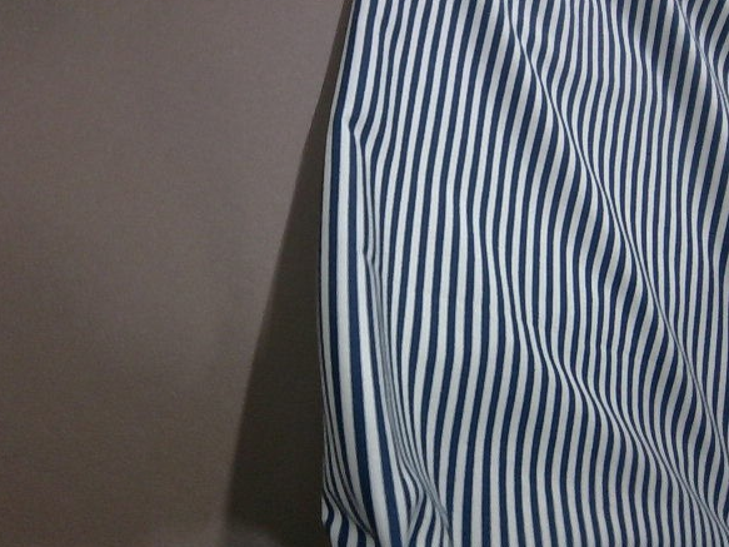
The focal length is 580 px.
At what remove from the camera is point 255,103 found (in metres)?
0.206

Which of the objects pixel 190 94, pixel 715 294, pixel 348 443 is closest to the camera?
pixel 348 443

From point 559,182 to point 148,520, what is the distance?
20.0cm

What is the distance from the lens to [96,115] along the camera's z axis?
18.5 cm

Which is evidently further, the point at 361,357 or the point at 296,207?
the point at 296,207

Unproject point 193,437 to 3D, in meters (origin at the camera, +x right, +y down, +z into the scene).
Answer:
(-0.053, 0.051, 0.180)

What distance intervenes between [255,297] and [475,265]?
90 millimetres

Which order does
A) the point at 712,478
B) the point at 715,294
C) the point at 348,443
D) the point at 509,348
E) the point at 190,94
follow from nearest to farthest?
1. the point at 348,443
2. the point at 190,94
3. the point at 509,348
4. the point at 712,478
5. the point at 715,294

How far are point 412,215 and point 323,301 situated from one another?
72 millimetres

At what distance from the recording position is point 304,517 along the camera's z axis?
0.621ft

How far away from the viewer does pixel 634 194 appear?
267 millimetres

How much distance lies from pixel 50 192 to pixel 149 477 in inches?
3.61

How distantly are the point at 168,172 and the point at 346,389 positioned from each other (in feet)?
0.307

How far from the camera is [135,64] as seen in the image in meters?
0.192

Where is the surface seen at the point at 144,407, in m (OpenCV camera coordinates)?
(-0.067, 0.041, 0.177)

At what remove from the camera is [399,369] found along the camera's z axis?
8.36 inches

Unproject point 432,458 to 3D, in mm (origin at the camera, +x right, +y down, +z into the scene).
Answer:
(24, 66, 207)

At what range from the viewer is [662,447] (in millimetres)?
250

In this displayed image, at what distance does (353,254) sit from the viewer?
0.176 metres

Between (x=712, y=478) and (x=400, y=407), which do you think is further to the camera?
(x=712, y=478)

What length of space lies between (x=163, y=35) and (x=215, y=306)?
94 mm

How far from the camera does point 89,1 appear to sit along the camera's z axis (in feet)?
0.623

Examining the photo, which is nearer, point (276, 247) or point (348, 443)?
point (348, 443)
